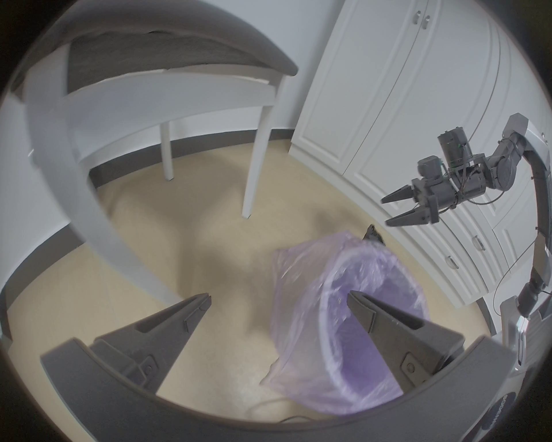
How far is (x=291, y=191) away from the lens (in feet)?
2.235

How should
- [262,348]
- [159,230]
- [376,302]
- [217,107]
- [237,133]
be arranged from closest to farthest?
[376,302]
[217,107]
[262,348]
[159,230]
[237,133]

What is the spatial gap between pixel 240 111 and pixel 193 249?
75.3 cm

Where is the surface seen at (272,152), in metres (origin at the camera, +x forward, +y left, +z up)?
(0.906, 0.024, 0.452)

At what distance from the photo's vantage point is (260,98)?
19.2 cm

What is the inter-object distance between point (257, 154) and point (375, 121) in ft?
2.017

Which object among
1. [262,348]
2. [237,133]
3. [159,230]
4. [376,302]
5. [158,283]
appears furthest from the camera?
[237,133]

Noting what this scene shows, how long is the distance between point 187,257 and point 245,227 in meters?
0.201

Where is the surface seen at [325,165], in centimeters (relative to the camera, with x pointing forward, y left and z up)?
(82.1, -29.0, 33.5)

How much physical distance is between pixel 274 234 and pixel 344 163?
56.5 cm

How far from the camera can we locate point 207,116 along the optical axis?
1.938ft

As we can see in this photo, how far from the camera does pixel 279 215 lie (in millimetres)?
554

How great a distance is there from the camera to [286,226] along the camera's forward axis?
0.533 m

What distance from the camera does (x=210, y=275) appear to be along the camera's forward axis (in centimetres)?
35.0

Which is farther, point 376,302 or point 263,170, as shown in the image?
point 263,170

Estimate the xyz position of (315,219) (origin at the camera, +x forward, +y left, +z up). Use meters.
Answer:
(0.599, -0.162, 0.009)

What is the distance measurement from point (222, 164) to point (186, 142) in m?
0.215

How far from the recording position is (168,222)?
0.402 metres

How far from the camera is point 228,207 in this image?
1.684 ft

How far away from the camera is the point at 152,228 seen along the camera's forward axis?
37.2 cm

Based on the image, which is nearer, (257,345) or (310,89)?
(257,345)

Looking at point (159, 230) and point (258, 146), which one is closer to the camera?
point (258, 146)

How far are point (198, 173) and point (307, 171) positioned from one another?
1.982 feet
